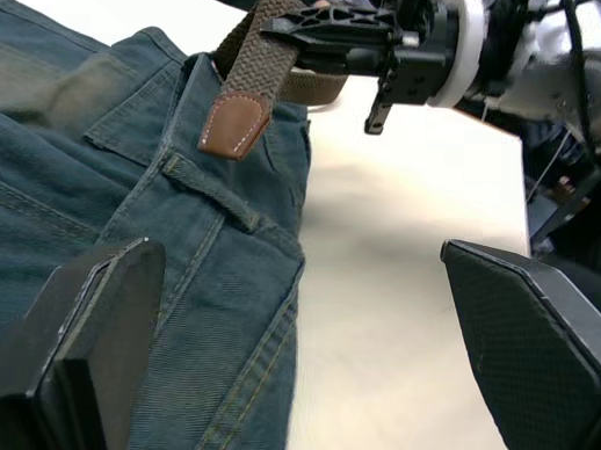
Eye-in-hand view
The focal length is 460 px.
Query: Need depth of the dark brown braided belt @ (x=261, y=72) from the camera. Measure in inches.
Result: approx. 9.6 inches
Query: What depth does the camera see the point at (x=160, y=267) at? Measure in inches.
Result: approx. 3.9 inches
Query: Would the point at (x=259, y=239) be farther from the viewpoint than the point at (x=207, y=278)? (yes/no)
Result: yes
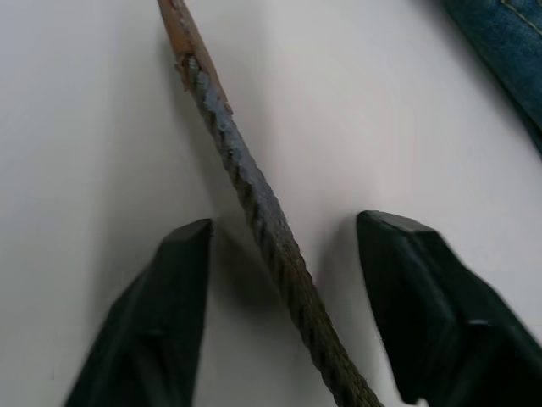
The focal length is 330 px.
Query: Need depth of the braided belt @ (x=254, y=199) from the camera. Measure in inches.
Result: approx. 3.1 inches
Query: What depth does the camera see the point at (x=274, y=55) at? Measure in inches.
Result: approx. 4.4 inches
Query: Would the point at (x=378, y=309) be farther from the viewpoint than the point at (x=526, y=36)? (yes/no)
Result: no
